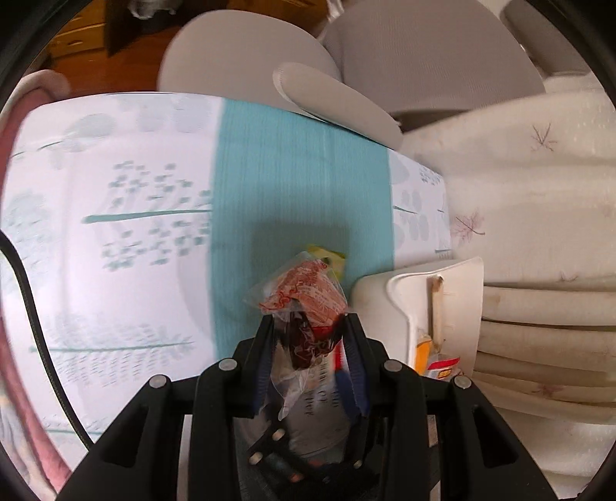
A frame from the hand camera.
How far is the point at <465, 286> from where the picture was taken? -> 0.337 m
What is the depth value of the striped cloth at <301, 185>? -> 0.221 m
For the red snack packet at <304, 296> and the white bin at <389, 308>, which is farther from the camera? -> The white bin
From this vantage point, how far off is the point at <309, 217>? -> 0.226 m
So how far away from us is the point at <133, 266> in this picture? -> 0.141 m
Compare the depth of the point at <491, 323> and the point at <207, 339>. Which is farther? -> The point at <491, 323>
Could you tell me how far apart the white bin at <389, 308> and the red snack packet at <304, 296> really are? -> 0.122 m
